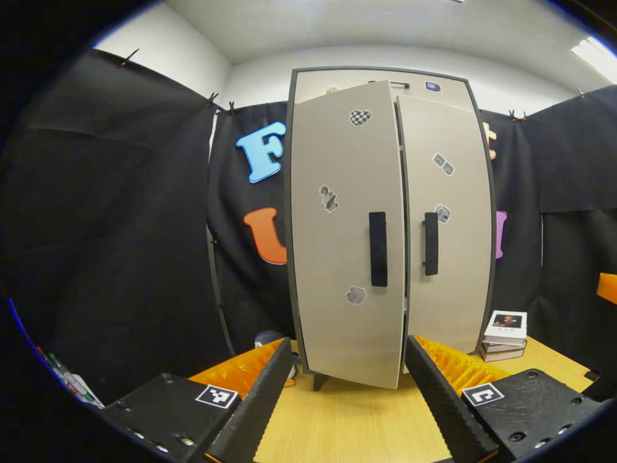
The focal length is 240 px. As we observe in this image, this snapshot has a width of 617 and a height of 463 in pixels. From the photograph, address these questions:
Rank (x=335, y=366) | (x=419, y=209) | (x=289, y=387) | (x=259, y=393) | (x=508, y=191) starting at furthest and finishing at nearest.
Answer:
(x=508, y=191)
(x=289, y=387)
(x=335, y=366)
(x=419, y=209)
(x=259, y=393)

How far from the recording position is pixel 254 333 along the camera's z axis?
1.062 metres

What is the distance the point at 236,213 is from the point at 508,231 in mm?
1337

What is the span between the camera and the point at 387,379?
386mm

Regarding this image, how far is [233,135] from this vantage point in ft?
3.386

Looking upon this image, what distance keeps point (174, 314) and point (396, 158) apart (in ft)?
3.146

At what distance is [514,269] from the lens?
2.714 feet

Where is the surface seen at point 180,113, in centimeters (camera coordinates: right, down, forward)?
(-57.1, -54.7, 75.1)

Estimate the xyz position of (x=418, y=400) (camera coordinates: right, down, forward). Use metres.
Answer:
(0.264, 0.524, 0.420)

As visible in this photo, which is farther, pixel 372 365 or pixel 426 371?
pixel 372 365

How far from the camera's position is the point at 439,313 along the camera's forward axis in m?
0.418

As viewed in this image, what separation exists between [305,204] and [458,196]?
322 millimetres

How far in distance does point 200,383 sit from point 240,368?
0.029 m

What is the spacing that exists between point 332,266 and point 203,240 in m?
0.741

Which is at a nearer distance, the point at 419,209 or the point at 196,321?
the point at 419,209

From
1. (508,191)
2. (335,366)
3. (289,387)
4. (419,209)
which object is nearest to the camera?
(419,209)

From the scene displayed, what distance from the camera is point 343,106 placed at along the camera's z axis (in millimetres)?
409

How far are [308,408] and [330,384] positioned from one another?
0.135m

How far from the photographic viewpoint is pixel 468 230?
0.412m

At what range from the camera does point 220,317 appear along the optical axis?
1028 mm

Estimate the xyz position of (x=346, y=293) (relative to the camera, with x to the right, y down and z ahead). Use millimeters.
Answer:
(72, 137, 435)

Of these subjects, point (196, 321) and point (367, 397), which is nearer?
point (367, 397)

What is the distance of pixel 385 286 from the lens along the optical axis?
38.8 cm
